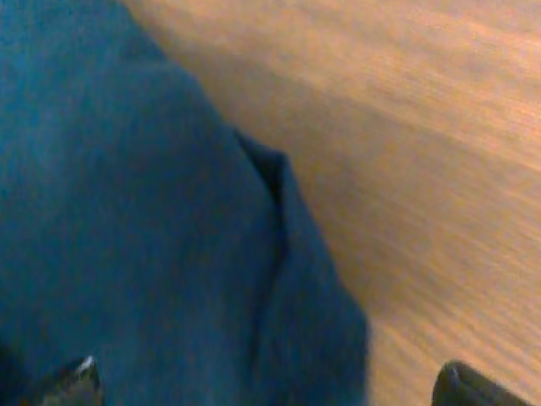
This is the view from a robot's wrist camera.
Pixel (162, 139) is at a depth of 202 millimeters.
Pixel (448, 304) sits 172 millimeters from the camera.
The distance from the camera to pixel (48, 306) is 195 millimeters.
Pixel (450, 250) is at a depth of 179 millimeters.
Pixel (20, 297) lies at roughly 199 millimeters from the camera.
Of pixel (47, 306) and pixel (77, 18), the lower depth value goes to pixel (47, 306).
